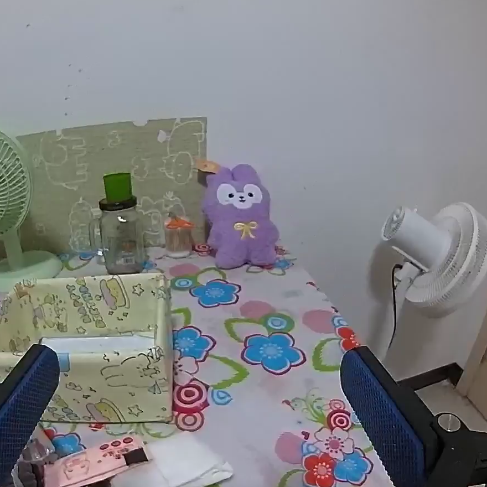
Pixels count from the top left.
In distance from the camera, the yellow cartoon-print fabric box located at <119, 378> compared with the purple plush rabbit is closer.
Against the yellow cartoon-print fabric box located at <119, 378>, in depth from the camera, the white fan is farther.
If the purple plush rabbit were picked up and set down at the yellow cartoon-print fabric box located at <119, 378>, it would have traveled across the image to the left.
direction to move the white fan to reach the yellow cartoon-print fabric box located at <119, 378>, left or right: left
